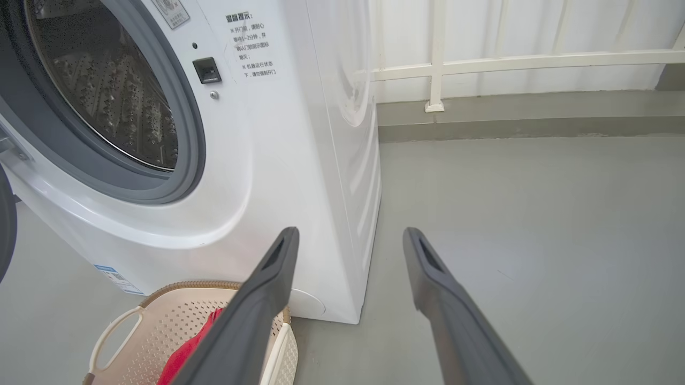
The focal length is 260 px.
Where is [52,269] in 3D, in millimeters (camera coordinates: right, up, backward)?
(-954, -178, -815)

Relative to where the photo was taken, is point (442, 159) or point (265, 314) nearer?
point (265, 314)

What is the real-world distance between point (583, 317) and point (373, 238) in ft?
1.430

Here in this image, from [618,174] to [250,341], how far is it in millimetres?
1069

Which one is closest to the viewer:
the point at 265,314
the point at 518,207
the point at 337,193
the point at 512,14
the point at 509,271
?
the point at 265,314

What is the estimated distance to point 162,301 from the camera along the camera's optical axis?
0.478 m

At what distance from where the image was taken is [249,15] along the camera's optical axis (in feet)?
0.625

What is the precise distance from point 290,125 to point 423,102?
1.100 metres

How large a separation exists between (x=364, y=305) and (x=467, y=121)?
31.87 inches

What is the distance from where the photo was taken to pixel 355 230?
0.448 meters

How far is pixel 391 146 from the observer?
42.09 inches

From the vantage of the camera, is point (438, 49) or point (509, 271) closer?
point (509, 271)

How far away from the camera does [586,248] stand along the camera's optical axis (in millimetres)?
564

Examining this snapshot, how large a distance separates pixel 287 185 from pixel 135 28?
0.198m

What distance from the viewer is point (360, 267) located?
0.499 m

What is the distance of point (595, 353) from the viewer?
1.353 ft

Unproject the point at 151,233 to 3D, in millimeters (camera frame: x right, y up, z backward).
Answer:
(-331, -32, -447)

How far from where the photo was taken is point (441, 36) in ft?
3.031

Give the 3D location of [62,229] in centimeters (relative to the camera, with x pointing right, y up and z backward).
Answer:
(-53.8, -2.6, -48.0)

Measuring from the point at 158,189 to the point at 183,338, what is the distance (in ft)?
1.095

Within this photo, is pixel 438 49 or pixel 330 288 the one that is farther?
pixel 438 49

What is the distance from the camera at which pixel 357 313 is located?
0.476 meters

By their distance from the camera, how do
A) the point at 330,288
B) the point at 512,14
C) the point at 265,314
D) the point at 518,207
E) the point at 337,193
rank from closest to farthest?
the point at 265,314
the point at 337,193
the point at 330,288
the point at 518,207
the point at 512,14
